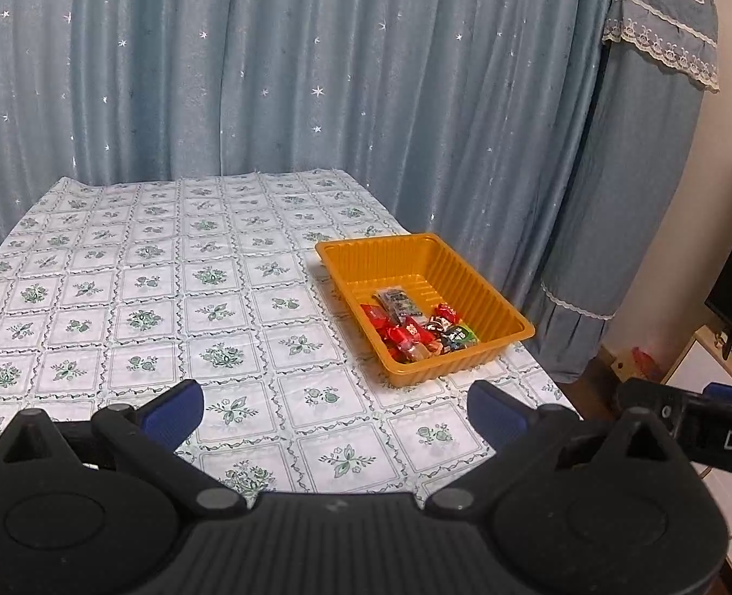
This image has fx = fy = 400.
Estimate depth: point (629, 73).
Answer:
~93 centimeters
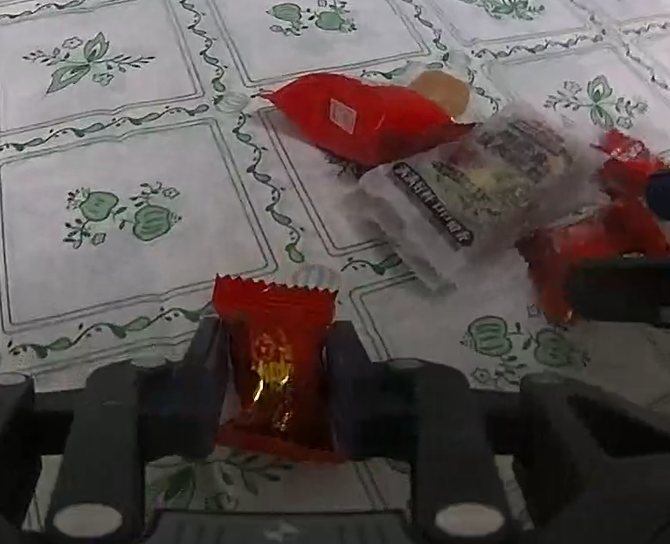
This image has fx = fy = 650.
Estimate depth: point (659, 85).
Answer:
~28 centimeters
